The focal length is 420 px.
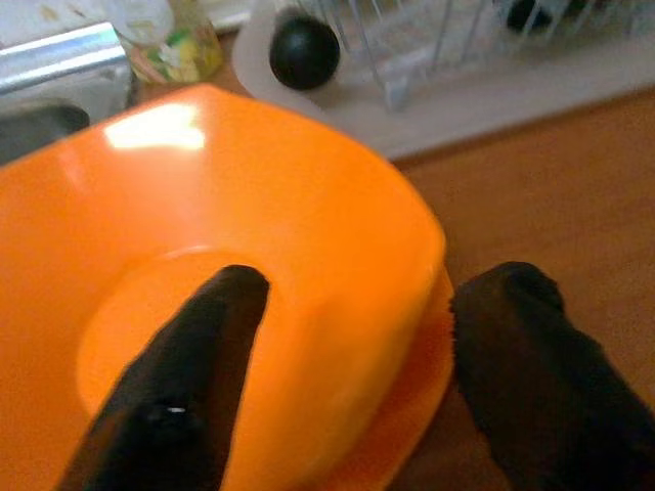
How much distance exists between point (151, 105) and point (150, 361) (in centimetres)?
17.6

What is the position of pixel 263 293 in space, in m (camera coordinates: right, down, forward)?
(-0.016, 0.013, 0.102)

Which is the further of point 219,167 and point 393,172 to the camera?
point 219,167

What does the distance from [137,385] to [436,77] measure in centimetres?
27.6

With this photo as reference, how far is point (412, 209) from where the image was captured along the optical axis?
0.436 feet

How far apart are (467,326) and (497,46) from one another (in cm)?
27.0

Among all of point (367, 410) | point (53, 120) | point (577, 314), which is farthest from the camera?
point (53, 120)

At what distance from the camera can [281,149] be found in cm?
18.7

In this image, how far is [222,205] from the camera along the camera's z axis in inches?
8.00

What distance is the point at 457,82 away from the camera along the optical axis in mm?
277

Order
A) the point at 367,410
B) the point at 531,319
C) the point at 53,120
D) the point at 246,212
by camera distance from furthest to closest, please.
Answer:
the point at 53,120, the point at 246,212, the point at 367,410, the point at 531,319

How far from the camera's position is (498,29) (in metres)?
0.287

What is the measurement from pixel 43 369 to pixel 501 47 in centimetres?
33.1

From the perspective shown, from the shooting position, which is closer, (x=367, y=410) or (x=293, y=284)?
(x=367, y=410)

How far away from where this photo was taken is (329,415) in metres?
0.103

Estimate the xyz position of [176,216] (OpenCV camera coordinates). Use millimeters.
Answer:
(-75, -13, 207)

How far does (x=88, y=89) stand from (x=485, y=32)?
353 millimetres

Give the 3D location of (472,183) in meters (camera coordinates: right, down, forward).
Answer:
(0.080, -0.032, 0.226)

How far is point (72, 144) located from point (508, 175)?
225mm

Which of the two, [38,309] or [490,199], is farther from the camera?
[490,199]

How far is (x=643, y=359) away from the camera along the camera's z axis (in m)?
0.155

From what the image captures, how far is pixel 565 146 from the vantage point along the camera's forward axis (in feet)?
0.768

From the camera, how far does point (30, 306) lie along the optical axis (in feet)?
0.589
